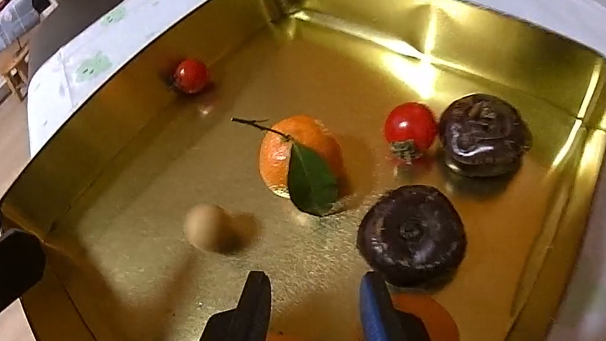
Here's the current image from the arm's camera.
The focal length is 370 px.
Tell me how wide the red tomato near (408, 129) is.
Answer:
26 millimetres
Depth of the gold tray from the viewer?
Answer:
259 millimetres
